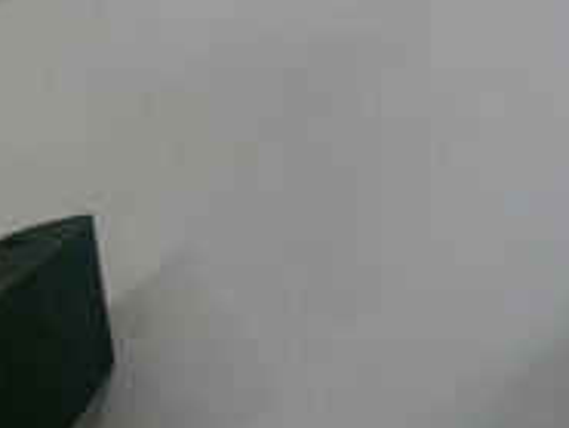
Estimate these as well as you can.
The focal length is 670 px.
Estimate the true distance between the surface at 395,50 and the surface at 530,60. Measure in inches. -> 1 inch
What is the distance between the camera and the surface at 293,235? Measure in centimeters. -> 11 centimeters
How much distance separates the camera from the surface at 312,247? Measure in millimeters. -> 107 millimeters
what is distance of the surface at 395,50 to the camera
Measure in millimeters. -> 125 millimeters
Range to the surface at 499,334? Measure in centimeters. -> 10 centimeters
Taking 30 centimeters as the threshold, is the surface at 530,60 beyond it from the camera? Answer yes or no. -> no
